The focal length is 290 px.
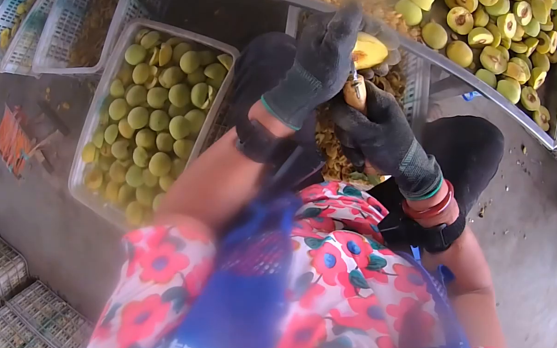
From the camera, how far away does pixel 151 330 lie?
6.08 inches

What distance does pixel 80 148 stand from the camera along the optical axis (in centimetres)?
66.0

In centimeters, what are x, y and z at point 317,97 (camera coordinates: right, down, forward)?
(3.6, -7.3, 25.9)

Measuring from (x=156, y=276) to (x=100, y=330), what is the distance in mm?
67

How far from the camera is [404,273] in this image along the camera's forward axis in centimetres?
26.2

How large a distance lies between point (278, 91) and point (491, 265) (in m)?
1.155

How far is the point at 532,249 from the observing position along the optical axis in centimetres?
82.3

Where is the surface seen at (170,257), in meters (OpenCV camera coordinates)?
(-0.096, 0.072, 0.230)

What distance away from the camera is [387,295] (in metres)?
0.239

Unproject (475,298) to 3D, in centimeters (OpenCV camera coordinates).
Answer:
(24.3, 14.6, 26.2)

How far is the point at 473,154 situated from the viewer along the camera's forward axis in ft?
1.367

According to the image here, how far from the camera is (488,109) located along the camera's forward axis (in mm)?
810

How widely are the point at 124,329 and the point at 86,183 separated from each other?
0.723 metres

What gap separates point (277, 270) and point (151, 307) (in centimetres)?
10.5

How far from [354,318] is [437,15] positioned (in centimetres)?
56.3

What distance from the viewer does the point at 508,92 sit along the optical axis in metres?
0.418

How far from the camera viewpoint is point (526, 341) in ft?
2.655
